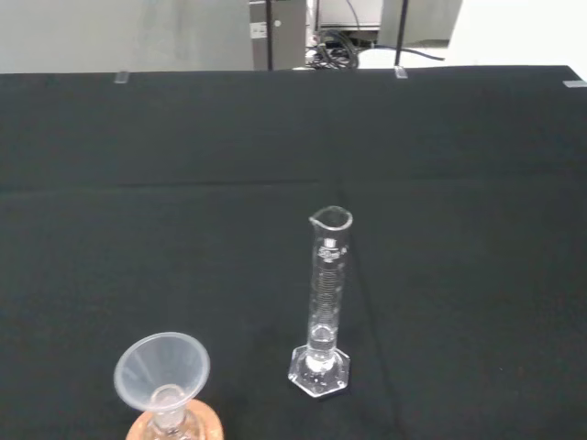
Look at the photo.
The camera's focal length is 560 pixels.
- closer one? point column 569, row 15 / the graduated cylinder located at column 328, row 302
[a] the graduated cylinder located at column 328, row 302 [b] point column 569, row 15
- a
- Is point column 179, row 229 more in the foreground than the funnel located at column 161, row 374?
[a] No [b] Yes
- a
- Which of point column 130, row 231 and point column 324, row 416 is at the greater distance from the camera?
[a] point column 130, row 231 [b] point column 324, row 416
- a
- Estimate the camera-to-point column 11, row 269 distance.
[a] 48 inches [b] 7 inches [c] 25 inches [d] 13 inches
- c
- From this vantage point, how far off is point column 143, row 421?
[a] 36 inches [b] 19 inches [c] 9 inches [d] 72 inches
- b
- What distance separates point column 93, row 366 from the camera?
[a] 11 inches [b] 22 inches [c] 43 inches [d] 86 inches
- b
